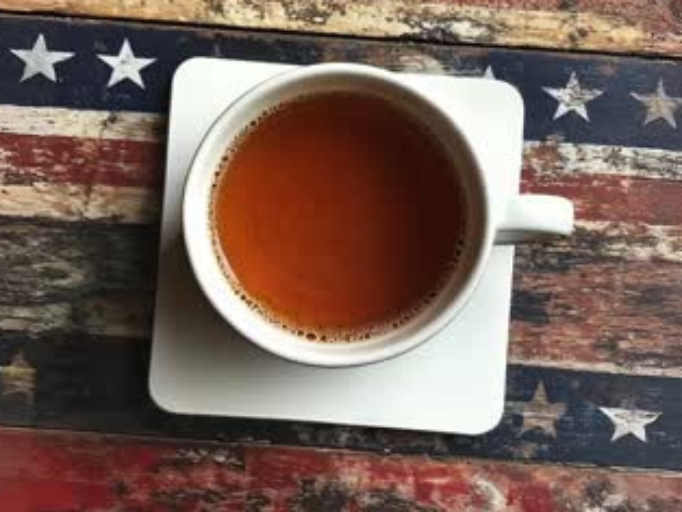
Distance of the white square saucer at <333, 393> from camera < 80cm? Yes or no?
yes
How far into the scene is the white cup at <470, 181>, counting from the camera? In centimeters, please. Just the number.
64.1
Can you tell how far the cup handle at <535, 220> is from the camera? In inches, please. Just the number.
25.0
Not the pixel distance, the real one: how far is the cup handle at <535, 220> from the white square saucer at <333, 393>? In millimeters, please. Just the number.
86
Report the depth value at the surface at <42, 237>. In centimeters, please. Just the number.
68.3
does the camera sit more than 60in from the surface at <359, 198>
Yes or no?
no
